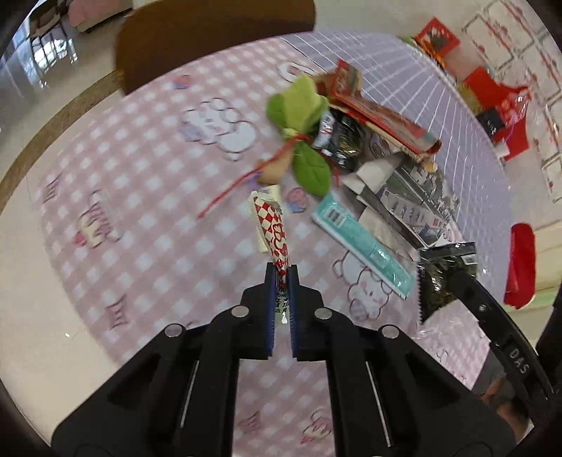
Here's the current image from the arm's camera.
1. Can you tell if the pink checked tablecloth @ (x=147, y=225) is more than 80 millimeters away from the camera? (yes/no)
Yes.
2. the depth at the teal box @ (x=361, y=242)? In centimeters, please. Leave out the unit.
21.2
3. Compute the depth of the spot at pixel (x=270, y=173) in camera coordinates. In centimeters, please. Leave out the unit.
19.0
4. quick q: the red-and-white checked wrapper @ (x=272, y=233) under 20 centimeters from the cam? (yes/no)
Yes.
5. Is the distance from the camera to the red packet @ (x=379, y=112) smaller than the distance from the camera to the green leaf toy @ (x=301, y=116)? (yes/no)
No.
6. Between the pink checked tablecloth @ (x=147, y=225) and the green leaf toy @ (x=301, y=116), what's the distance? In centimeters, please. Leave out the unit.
17.3
